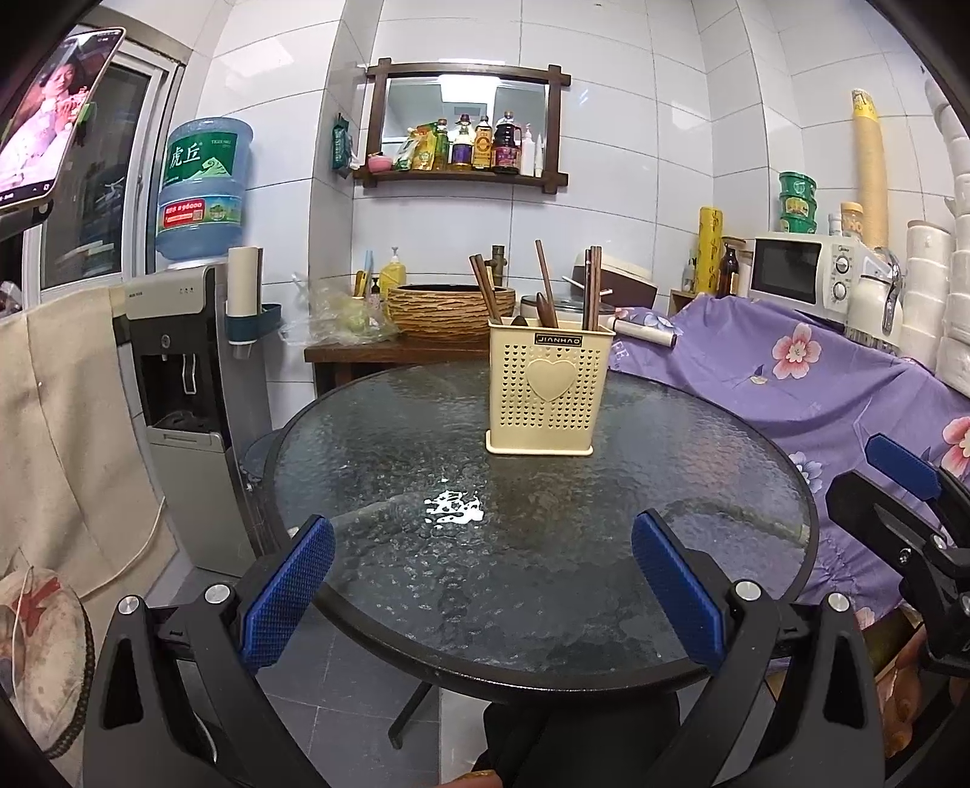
Does the cream perforated utensil holder measure less than 5 cm from side to side? Yes or no?
Answer:
no
I want the one farther from the camera, the purple flowered cloth or the cream perforated utensil holder.
Answer:
the purple flowered cloth
